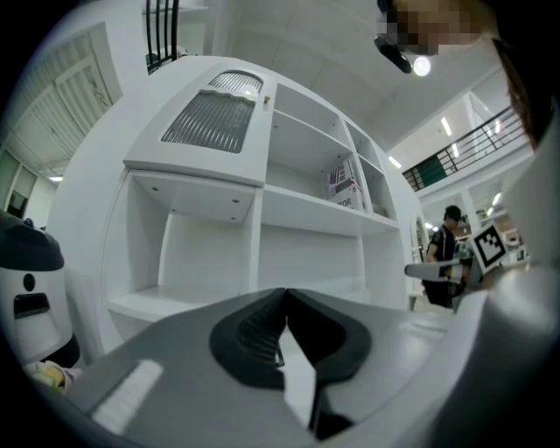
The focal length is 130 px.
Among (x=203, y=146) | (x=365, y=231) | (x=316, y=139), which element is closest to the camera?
(x=203, y=146)

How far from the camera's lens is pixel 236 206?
312 millimetres

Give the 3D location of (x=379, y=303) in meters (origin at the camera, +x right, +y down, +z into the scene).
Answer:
(0.521, 0.432, 0.551)

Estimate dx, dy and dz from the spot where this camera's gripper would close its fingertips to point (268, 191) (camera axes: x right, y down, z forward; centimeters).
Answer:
(-3.9, -12.3, 16.9)

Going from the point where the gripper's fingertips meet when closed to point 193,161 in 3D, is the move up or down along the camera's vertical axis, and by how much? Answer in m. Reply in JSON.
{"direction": "up", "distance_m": 0.169}

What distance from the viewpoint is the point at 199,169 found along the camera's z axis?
0.689ft

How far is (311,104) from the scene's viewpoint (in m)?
0.554

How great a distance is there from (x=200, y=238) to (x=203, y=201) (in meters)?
0.190

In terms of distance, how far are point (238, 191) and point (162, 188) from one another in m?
0.172

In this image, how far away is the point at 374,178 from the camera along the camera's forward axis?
0.665 m

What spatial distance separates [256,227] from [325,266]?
1.539 ft

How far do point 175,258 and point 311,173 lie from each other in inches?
28.25

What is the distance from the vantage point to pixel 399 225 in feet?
1.768

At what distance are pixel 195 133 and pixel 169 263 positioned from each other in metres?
0.401

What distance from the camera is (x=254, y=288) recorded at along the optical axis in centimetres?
20.6

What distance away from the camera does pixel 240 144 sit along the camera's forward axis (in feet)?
0.858

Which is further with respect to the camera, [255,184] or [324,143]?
[324,143]

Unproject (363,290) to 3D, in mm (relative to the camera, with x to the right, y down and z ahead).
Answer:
(469, 388, 646)

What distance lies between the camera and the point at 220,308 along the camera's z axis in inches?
2.69

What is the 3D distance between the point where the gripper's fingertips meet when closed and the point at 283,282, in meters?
0.417

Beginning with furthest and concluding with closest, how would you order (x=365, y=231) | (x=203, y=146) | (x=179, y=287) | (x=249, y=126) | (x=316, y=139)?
(x=365, y=231), (x=316, y=139), (x=179, y=287), (x=249, y=126), (x=203, y=146)

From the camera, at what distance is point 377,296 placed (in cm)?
57.1

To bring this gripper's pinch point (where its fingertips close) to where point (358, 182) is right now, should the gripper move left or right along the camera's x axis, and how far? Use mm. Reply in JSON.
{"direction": "right", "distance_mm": 300}

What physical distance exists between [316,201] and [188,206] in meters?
0.339

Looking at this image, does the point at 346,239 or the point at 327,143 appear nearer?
the point at 327,143

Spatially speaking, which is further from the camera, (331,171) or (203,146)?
(331,171)

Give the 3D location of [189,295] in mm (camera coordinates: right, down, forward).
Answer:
(-310, 241, 354)
